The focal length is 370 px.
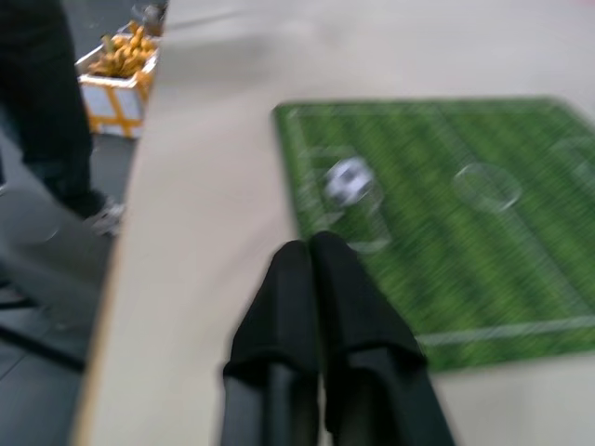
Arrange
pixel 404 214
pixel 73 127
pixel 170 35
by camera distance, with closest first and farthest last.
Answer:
pixel 404 214
pixel 170 35
pixel 73 127

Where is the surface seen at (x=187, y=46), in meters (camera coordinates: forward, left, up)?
(0.323, 0.093, 0.155)

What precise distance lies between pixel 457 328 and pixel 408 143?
12.7cm

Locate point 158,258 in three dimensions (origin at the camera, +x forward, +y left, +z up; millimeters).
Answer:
(167, 61, -17)

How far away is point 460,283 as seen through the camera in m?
0.162

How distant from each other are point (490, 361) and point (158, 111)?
0.781 feet

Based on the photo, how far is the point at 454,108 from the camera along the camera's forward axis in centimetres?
26.6

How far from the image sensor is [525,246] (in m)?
0.178

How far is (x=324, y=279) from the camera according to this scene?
0.244 feet

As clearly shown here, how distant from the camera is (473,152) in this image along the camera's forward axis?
0.752 ft

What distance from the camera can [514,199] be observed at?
201 millimetres

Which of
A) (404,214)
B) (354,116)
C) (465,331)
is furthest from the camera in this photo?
(354,116)

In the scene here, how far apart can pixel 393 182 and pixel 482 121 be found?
0.336 ft

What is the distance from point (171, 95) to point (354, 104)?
13.2 centimetres

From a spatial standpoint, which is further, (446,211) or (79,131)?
(79,131)

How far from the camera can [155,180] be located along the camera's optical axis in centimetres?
20.3

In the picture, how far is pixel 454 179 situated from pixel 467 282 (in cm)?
7.2

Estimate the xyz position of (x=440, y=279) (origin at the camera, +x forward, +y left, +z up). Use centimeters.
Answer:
(16.3, -6.6, -2.6)

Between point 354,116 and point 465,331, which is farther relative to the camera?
point 354,116

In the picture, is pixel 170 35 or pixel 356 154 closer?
pixel 356 154

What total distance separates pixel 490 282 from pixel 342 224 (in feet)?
0.234

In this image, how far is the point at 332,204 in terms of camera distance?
19.3 centimetres

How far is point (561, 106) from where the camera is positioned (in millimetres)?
272
